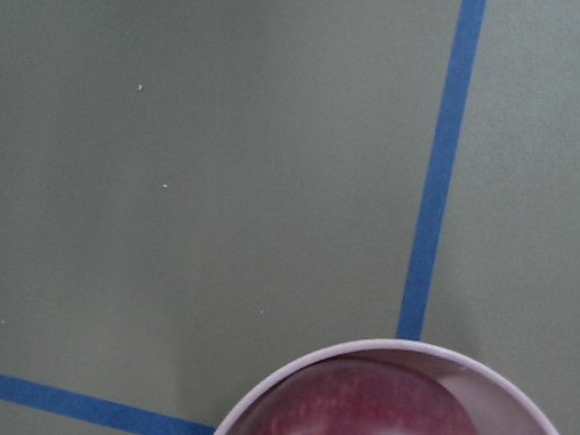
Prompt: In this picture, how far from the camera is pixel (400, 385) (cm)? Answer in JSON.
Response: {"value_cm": 15.9}

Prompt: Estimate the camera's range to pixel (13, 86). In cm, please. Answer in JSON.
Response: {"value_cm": 24.0}

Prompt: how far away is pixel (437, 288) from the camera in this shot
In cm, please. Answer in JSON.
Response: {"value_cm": 21.6}

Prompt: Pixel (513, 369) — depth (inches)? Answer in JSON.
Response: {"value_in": 8.3}

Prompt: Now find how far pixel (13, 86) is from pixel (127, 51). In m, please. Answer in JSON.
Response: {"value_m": 0.053}

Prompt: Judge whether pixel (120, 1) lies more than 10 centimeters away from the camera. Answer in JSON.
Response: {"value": true}

